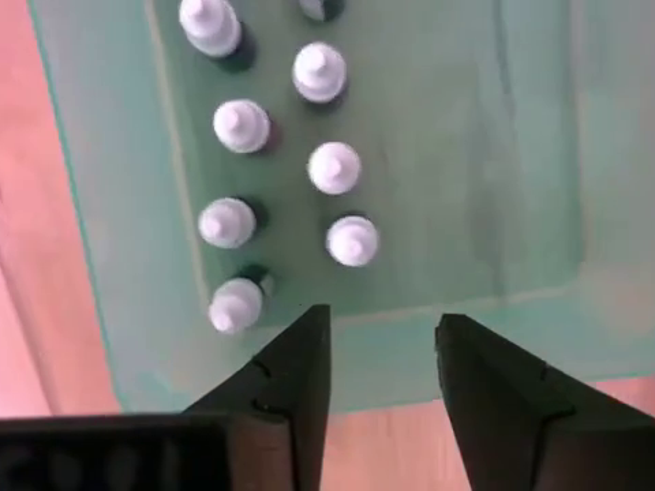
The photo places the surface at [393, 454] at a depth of 20.5 cm.
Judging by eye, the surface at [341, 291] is 19.4 cm from the camera.
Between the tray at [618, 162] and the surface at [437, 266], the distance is 8.8 cm.
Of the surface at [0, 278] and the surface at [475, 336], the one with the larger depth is the surface at [0, 278].
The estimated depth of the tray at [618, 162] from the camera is 18.0 cm.
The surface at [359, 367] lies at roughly 19.9 cm from the camera.
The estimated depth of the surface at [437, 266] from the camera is 19.1 cm.
